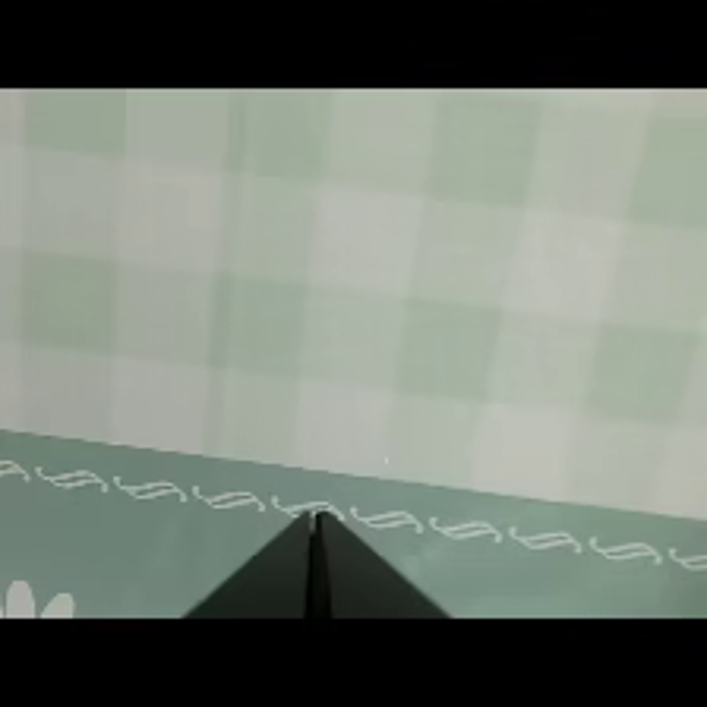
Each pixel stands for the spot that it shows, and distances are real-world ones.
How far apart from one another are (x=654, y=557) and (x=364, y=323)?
6.88 inches

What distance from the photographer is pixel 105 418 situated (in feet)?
1.07

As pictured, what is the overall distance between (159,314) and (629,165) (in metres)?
0.20

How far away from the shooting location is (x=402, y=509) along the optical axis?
0.34 metres

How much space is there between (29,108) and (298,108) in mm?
108

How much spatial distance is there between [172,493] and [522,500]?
16.2 centimetres

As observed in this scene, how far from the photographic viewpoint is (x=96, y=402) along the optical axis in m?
0.32

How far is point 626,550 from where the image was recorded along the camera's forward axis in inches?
13.27

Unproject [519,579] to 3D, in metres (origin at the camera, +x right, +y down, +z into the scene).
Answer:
(0.101, 0.088, 0.343)

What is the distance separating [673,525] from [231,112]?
26.6 centimetres

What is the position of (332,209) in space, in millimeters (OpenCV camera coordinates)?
(11, -76, 299)

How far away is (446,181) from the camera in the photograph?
0.29 m

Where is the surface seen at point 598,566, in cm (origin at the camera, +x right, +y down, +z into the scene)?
(13.6, 8.2, 34.0)

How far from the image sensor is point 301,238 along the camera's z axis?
0.30 m

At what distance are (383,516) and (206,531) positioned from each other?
0.08 metres

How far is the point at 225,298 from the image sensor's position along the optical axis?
0.31 metres

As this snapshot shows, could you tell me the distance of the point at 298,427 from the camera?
1.069ft

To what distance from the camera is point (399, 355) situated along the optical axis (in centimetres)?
31.5
